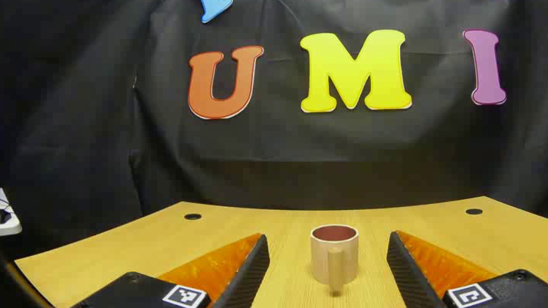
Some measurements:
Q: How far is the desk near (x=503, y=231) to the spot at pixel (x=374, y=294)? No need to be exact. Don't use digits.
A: thirty-six centimetres
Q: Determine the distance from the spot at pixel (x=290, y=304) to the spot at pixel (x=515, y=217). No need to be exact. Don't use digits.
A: fifty-nine centimetres
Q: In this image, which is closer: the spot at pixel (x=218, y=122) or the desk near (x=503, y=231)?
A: the desk near (x=503, y=231)
